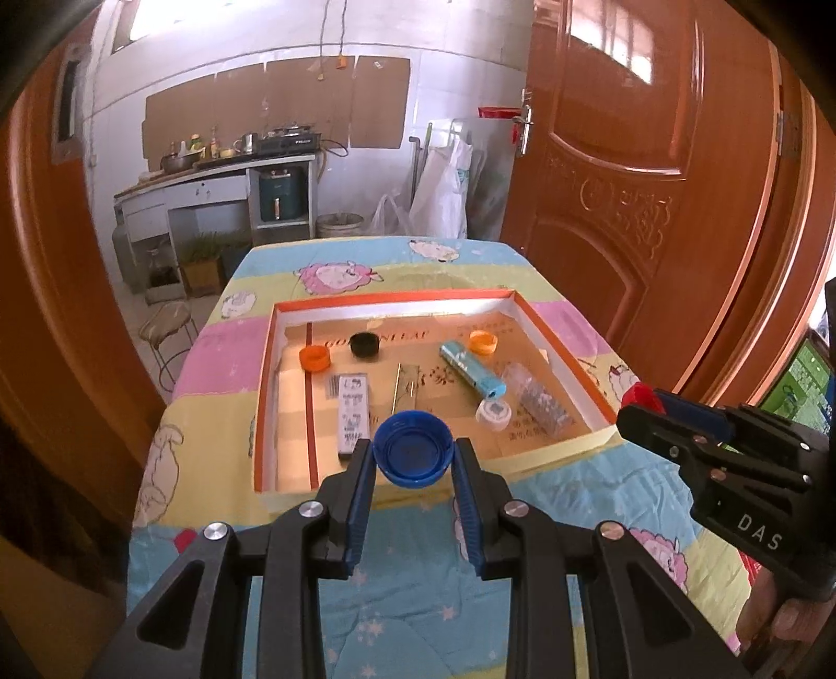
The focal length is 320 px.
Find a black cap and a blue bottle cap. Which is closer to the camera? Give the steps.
Black cap: pixel (364, 345), depth ≈ 31.4 cm
Blue bottle cap: pixel (413, 444), depth ≈ 12.1 cm
Compare the depths: 12.1 < 31.4
Closer to the camera: blue bottle cap
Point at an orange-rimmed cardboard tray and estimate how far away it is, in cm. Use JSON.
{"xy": [294, 451], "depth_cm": 23.3}
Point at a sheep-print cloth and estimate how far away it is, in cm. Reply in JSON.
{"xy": [413, 611], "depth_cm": 15.5}
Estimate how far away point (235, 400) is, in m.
0.261
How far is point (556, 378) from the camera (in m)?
0.323
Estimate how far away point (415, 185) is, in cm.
181.7
